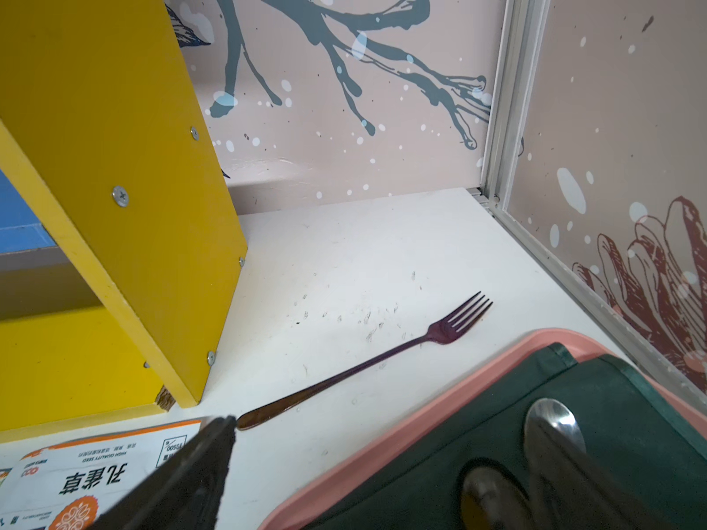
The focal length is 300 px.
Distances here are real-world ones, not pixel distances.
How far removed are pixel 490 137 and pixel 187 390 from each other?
50.4 centimetres

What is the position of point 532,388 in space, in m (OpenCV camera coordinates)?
(0.126, 0.080, 0.200)

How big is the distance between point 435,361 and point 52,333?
334mm

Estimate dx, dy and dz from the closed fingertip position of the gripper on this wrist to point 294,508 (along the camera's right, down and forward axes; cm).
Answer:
(-4.0, 7.6, 7.3)

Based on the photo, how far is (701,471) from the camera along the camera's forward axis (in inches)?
5.85

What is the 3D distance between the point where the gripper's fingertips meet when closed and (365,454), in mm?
109

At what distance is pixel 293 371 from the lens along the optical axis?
241 mm

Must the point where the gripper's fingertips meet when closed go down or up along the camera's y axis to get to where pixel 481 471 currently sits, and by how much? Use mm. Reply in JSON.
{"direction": "down", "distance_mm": 61}

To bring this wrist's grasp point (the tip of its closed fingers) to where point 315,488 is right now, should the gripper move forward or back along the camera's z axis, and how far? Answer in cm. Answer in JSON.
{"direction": "forward", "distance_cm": 8.0}

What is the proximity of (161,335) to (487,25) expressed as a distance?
53.2 centimetres

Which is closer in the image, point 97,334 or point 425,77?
point 97,334

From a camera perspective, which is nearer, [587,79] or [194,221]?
[194,221]

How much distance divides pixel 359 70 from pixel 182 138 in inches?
11.53

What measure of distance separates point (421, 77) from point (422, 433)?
0.45 meters

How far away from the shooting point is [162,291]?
19.9 centimetres

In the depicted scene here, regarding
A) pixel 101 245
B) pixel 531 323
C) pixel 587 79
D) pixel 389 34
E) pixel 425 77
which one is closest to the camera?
pixel 101 245

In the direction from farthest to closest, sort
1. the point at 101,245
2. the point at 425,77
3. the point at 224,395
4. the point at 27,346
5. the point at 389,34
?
1. the point at 425,77
2. the point at 389,34
3. the point at 27,346
4. the point at 224,395
5. the point at 101,245

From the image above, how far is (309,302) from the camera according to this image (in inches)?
11.89

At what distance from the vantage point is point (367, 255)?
357mm

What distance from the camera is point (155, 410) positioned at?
0.23 meters

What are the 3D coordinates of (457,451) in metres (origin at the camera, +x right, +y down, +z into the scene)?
(0.064, 0.105, 0.177)

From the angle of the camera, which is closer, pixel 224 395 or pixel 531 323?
pixel 224 395

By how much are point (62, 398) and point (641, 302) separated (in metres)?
0.51

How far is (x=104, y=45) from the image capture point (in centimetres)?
17.5

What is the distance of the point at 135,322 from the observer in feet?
0.58

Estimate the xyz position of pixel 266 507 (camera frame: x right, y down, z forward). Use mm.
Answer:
(-49, 129, 176)

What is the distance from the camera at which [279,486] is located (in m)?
0.18
